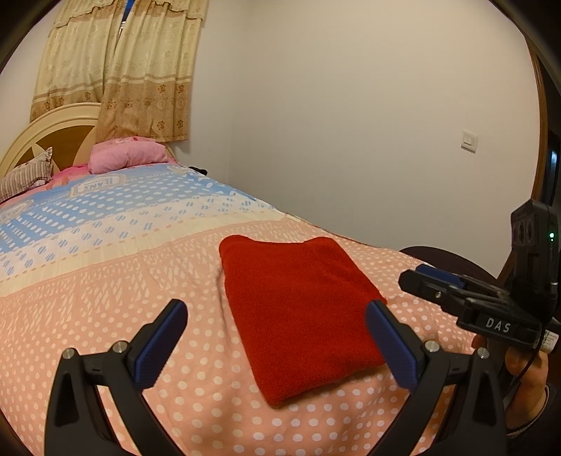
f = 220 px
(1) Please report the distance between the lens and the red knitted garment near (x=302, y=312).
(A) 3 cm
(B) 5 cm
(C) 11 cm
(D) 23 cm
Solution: D
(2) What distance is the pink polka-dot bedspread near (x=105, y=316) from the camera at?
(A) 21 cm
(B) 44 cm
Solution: A
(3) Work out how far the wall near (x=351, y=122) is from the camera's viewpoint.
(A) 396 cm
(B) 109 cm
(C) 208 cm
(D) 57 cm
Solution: B
